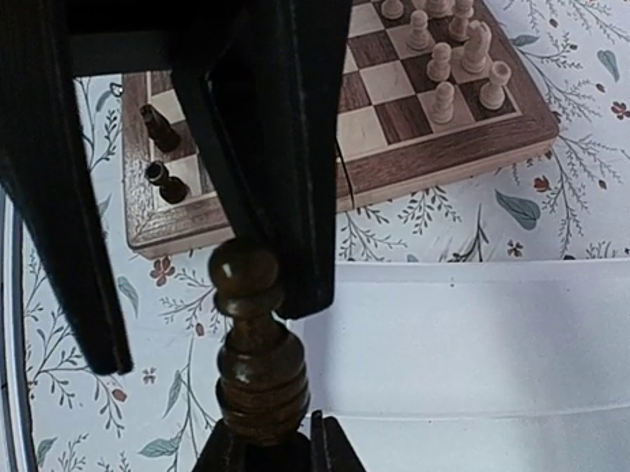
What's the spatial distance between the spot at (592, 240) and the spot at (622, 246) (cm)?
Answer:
2.3
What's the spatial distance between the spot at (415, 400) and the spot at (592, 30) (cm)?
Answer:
32.0
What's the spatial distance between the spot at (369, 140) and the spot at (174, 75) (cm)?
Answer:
17.9
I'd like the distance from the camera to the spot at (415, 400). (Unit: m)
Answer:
0.247
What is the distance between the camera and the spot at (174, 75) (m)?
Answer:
0.113
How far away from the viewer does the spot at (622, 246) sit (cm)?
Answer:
25.9
